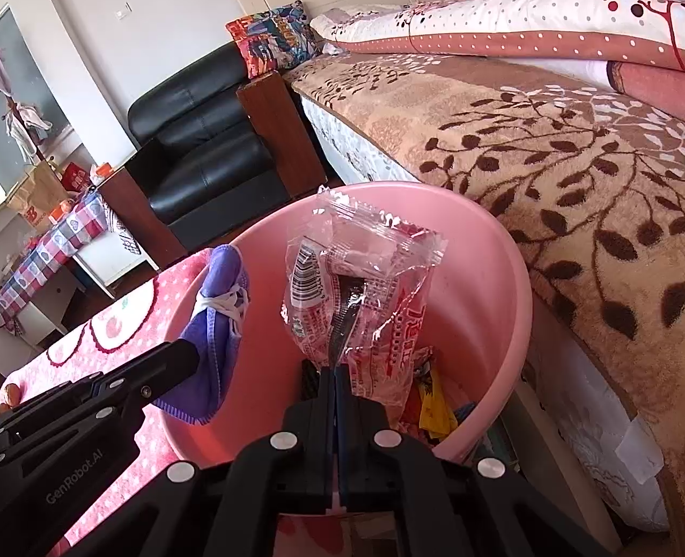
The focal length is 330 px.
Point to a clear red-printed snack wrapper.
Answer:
(359, 293)

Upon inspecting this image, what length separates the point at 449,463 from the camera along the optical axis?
7.2 cm

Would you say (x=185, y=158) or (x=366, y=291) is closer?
(x=366, y=291)

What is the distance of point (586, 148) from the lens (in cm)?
20.2

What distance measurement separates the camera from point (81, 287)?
176.2cm

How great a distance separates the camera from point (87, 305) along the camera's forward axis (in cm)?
158.7

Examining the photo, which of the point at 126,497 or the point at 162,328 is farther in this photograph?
the point at 162,328

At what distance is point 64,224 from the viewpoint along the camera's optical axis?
112.9 centimetres

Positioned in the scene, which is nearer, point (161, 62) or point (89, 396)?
point (89, 396)

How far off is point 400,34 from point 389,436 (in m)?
0.856

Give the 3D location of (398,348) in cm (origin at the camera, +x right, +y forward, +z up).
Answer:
(2.2, 12.8, -2.8)

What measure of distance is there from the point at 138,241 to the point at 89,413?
150.2cm

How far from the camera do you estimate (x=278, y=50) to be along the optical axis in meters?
1.299

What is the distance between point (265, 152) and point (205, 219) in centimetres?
38.3

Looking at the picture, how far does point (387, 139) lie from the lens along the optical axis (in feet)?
1.317

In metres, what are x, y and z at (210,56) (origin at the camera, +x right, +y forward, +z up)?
(-0.676, 1.339, 1.168)

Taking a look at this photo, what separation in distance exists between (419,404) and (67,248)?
170.3 cm

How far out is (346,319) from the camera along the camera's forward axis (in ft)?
0.407
